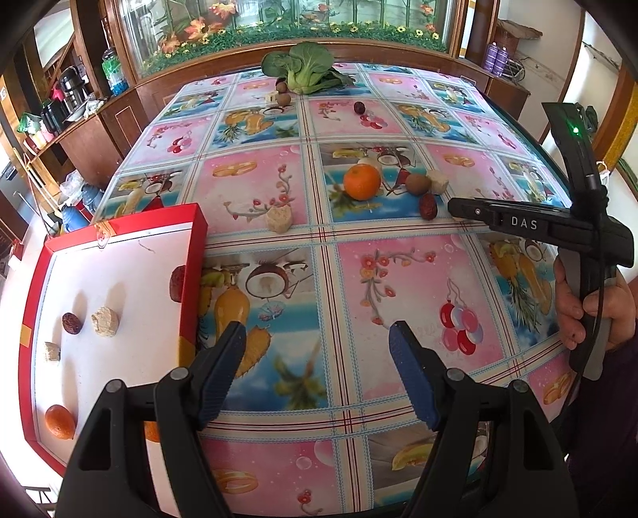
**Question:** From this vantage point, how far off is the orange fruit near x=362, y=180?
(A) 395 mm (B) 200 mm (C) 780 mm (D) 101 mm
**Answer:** (B)

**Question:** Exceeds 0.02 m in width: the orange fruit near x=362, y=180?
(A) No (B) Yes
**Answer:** (B)

